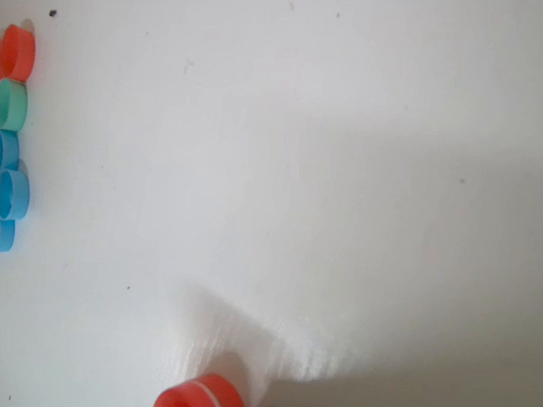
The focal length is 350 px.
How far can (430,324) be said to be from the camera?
0.074 meters

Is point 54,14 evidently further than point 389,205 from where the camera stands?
Yes

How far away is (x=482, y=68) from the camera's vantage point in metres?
0.072

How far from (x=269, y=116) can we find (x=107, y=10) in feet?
0.317

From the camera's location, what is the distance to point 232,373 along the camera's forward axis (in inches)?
3.97

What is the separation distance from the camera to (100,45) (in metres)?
0.150

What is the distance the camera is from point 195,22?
0.118 m

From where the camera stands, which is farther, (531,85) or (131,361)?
(131,361)

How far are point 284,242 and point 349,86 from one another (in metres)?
0.039

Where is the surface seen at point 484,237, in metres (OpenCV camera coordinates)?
(0.041, 0.006, 0.069)

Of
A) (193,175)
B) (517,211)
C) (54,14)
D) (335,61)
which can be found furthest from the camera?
(54,14)

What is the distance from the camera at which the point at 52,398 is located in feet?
0.522

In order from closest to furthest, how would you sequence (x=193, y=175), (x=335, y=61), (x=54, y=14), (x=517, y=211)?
(x=517, y=211)
(x=335, y=61)
(x=193, y=175)
(x=54, y=14)

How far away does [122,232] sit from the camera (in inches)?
5.23

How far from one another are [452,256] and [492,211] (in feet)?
0.035

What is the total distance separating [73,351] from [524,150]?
0.173 m

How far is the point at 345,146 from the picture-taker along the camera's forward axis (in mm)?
86

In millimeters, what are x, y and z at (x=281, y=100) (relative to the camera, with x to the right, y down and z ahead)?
(3, -25, 97)

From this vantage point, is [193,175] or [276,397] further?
[193,175]

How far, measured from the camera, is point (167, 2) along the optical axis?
12.7cm

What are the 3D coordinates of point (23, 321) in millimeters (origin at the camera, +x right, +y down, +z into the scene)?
(-133, 59, 179)

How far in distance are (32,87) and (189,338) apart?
0.508 feet

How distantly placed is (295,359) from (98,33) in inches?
5.66
